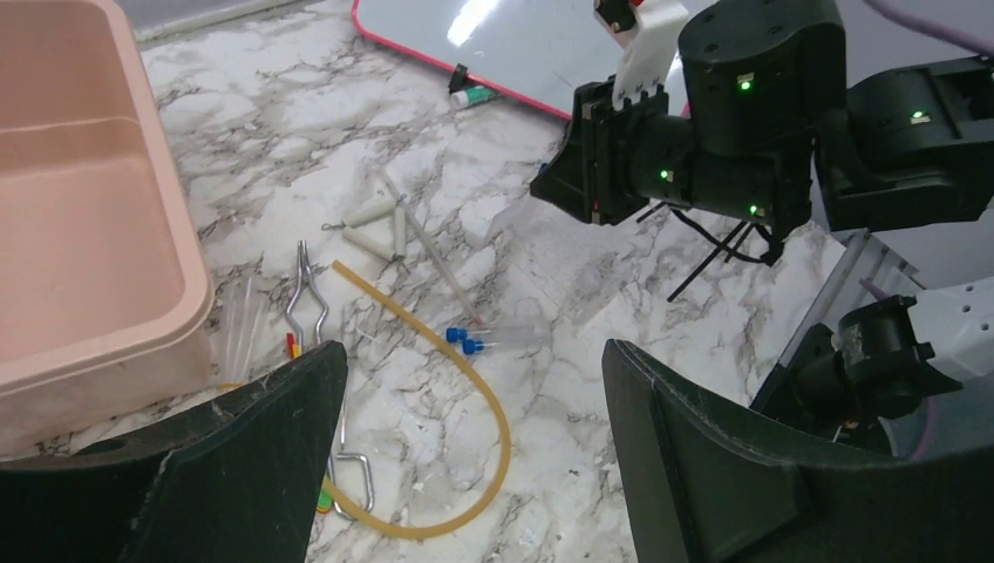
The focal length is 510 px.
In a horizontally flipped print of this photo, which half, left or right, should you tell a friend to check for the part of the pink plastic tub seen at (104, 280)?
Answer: right
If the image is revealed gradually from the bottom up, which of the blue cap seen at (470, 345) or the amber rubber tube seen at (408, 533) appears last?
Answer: the blue cap
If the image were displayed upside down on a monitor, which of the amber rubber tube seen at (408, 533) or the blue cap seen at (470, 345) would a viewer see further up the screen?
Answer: the amber rubber tube
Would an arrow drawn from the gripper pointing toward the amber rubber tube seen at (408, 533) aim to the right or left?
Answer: left
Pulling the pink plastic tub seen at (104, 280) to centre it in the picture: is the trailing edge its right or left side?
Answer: left
